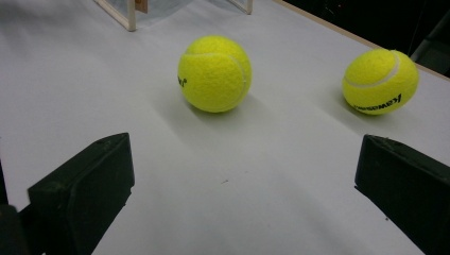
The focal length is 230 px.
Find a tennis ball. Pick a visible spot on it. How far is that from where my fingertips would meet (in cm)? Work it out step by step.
Where the fingertips would meet: pixel (242, 140), depth: about 11.2 cm
Tennis ball: pixel (214, 67), depth: about 17.7 cm
Forward = object depth - fingertip depth = 17.7 - 11.2 = 6.5 cm
Right of the fingertips: about -1.6 cm
Down from the fingertips: about -5.2 cm
Total distance = sqrt(forward^2 + right^2 + down^2) = sqrt(6.5^2 + (-1.6)^2 + (-5.2)^2) = 8.5 cm
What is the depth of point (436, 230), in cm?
6.2
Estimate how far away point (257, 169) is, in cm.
18.5
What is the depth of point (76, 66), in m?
0.25
